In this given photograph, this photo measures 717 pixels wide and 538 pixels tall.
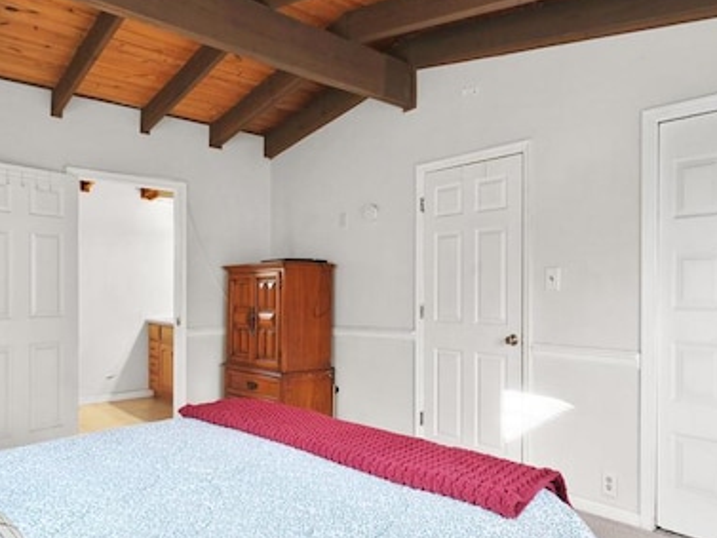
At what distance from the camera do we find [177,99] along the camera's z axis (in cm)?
419

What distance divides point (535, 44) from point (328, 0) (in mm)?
1213

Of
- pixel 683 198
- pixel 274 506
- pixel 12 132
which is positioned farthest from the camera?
pixel 12 132

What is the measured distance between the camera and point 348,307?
14.8 feet

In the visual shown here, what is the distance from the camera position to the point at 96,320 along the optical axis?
20.3 feet

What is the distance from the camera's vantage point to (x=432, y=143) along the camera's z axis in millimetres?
3918

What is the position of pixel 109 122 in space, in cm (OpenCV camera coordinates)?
(-180, -106, 447)

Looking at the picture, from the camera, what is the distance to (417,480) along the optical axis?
159cm

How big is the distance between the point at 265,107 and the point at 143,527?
3.50m

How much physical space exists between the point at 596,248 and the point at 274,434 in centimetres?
194

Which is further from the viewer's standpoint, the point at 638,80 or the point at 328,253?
the point at 328,253

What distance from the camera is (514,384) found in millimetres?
3397

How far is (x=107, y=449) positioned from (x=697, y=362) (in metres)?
2.56

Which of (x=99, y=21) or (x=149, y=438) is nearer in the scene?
(x=149, y=438)

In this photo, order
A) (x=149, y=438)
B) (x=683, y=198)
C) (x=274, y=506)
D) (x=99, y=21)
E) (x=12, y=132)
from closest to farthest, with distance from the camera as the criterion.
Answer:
(x=274, y=506), (x=149, y=438), (x=683, y=198), (x=99, y=21), (x=12, y=132)

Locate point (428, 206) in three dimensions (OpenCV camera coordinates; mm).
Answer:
(488, -422, 3938)

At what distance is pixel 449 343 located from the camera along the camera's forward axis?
12.4ft

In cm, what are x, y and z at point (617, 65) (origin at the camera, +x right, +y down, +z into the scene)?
(136, -106, 297)

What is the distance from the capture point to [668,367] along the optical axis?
9.06 feet

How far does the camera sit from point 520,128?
3.41m

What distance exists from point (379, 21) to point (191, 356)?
293 cm

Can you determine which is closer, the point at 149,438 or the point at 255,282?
the point at 149,438

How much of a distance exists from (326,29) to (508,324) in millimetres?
2154
